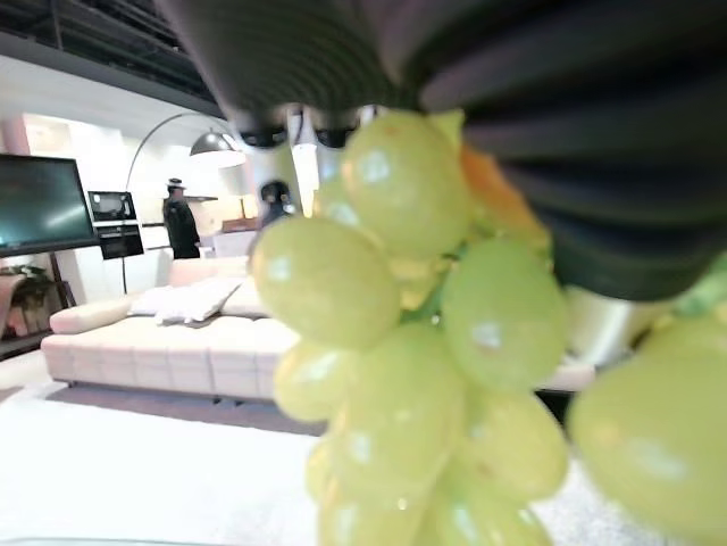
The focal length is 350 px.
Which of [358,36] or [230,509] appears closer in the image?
[358,36]

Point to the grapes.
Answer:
[399,341]

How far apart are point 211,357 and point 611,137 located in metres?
1.93

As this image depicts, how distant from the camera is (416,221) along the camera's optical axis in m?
0.07

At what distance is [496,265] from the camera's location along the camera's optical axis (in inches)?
2.97

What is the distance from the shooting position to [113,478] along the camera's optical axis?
1.36 metres

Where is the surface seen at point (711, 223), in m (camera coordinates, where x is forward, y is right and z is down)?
(0.048, 0.046, -0.009)

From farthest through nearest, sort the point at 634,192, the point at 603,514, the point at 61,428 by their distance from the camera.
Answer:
the point at 61,428, the point at 603,514, the point at 634,192

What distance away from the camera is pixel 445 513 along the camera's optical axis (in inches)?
3.18

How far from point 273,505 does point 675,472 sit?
1.36 m

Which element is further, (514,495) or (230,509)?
(230,509)

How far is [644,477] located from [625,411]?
0.092 feet

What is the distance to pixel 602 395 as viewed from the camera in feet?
0.24

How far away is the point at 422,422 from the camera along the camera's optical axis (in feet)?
0.23

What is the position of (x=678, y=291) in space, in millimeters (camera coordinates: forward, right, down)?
(58, 51, 0)

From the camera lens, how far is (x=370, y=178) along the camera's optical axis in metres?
0.07

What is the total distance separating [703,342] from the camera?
66mm

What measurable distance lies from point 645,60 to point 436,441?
0.07m
